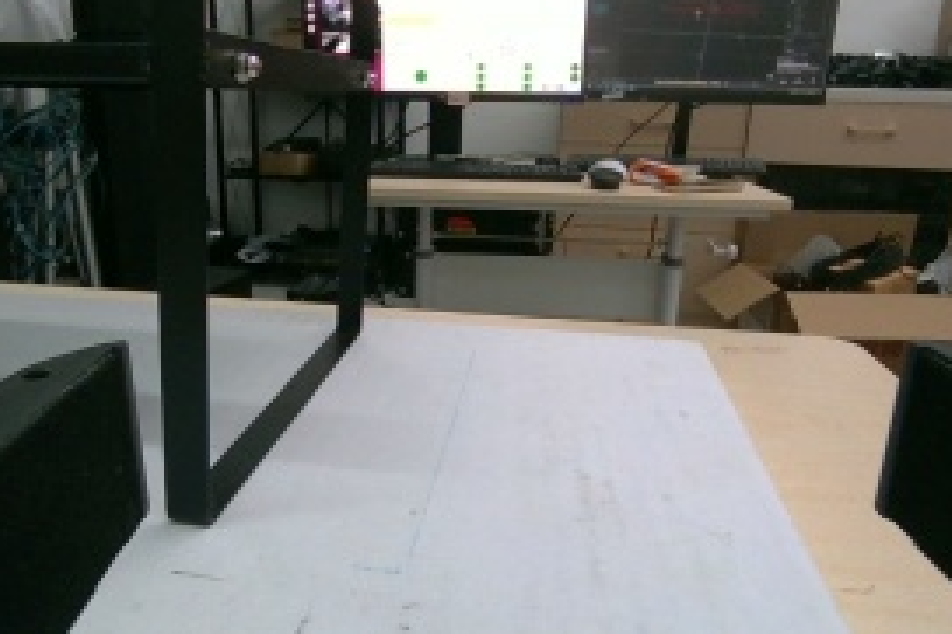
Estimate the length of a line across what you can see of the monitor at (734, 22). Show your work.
True size ~ 49.1 cm
Endpoints: (589, 22), (834, 22)
Apparent size = 834 - 589 = 245 px
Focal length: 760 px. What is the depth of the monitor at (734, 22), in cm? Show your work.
Distance from the camera = focal length * true size / apparent size = 760 * 49.1 / 245 = 152.3 cm
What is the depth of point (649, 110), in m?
2.344
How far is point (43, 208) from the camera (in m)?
2.198
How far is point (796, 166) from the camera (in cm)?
229.9
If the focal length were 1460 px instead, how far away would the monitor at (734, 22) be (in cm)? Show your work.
Distance from the camera = focal length * true size / apparent size = 1460 * 49.1 / 245 = 292.6 cm
